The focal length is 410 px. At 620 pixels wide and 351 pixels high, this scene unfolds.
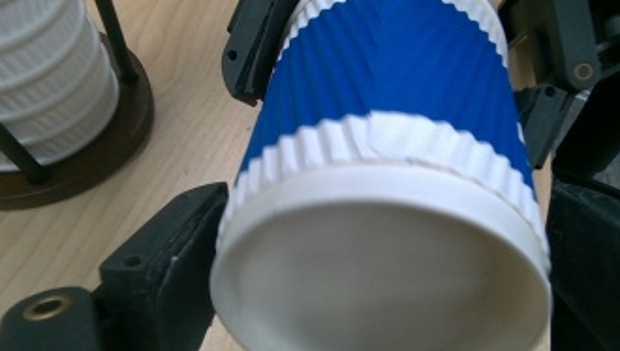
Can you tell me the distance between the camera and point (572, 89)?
0.106 meters

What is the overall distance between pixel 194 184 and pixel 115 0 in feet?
0.463

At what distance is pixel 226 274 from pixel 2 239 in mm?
159

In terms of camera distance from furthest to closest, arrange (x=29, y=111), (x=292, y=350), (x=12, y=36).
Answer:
1. (x=29, y=111)
2. (x=12, y=36)
3. (x=292, y=350)

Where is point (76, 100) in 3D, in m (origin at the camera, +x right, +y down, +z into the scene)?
(-0.094, -0.030, 0.172)

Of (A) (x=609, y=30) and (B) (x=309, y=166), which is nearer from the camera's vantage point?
(B) (x=309, y=166)

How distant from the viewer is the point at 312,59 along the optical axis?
0.077 metres

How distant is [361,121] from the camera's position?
5.6 centimetres

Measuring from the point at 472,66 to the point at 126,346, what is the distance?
0.245 ft

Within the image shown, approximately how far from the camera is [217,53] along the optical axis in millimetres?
247

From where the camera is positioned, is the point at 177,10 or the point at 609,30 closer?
the point at 609,30

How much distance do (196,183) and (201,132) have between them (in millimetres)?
31

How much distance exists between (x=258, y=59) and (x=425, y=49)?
58mm

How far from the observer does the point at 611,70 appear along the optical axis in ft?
0.359

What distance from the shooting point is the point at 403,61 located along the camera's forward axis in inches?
2.57

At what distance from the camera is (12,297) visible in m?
0.165

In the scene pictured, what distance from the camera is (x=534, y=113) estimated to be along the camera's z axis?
0.355ft

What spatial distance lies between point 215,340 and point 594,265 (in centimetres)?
13.8

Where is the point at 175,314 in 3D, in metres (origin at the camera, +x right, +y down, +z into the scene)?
(-0.022, 0.023, 0.069)

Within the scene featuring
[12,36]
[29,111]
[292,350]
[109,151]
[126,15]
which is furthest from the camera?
[126,15]

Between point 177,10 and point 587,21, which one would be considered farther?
point 177,10

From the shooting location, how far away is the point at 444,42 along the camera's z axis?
72 mm

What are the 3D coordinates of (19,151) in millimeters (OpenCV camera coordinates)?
(-109, -9, 162)
